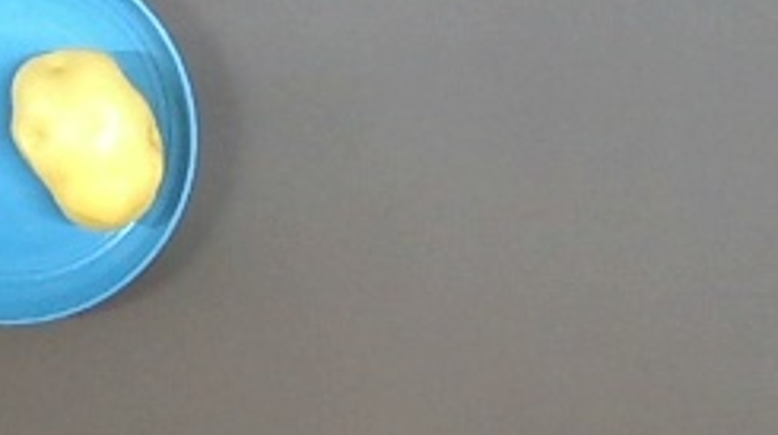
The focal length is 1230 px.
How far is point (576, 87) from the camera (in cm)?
64.0
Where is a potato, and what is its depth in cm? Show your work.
Position in the image: (90, 134)
Opposite edges: (31, 57), (145, 210)
Apparent size = √((145 − 31)² + (210 − 57)²) = 191 px
True size ≈ 9.4 cm
Depth = focal length × true size / apparent size = 1230 × 9.4 / 191 = 60.5 cm
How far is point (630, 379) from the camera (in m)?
0.67
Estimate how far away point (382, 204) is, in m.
0.65
